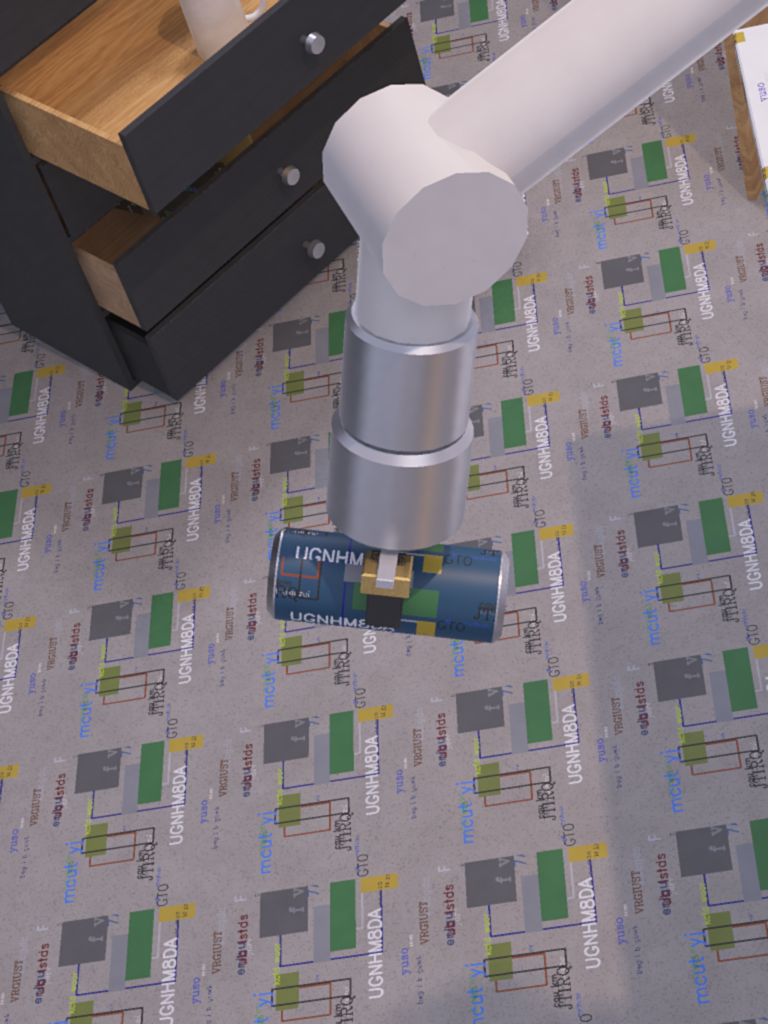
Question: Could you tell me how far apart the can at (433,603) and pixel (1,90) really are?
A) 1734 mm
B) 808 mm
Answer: A

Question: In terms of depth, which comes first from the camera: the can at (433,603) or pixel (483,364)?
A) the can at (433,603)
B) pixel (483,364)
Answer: A

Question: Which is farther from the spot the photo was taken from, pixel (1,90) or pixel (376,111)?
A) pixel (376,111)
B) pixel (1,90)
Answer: B

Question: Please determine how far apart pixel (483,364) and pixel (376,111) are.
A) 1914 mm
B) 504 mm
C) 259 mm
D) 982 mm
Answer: A

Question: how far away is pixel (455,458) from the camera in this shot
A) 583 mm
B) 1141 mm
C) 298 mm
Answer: B

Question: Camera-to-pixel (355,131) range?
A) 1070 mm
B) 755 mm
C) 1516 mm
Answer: A

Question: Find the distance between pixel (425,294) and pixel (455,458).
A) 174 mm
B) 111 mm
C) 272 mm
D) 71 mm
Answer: B

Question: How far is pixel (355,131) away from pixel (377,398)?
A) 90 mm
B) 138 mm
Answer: B

